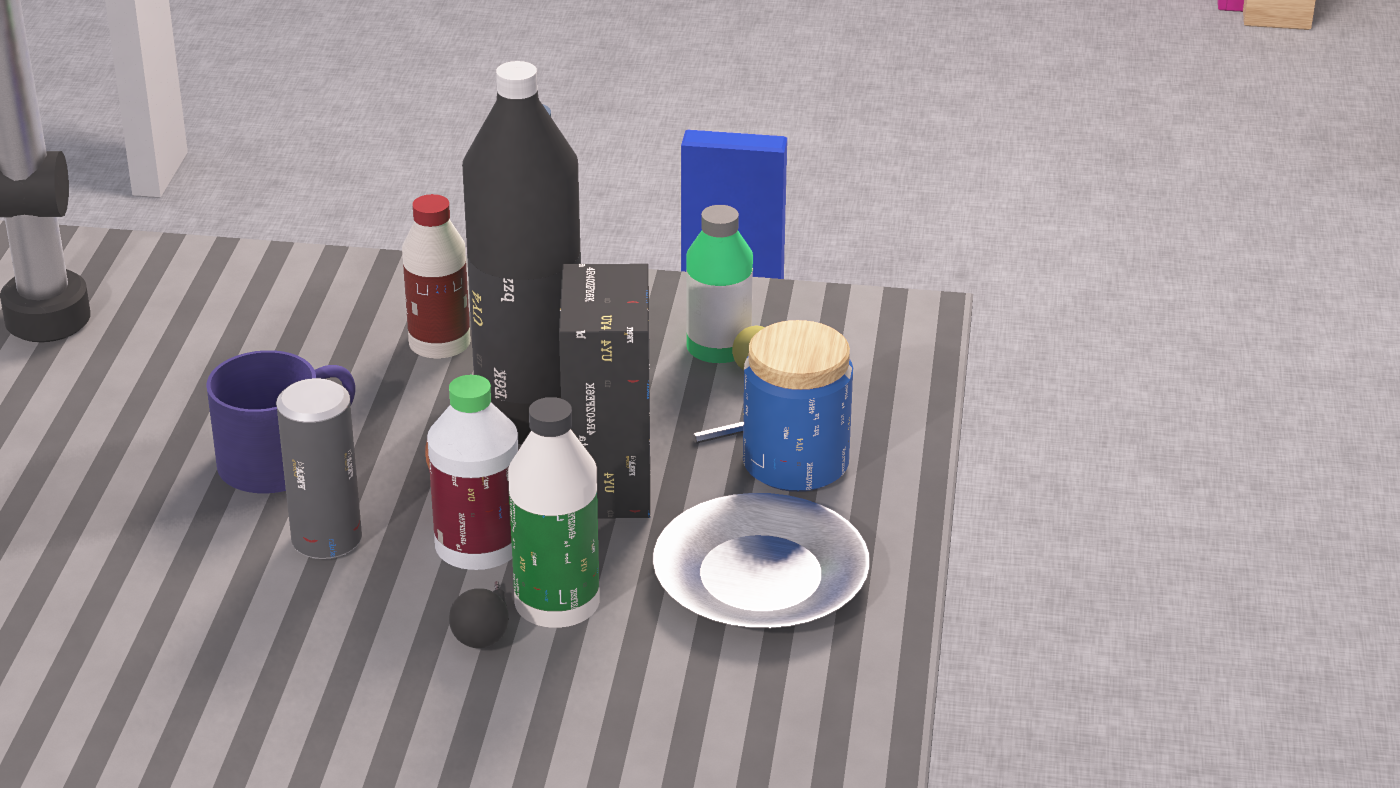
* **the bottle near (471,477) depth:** 1.9 metres
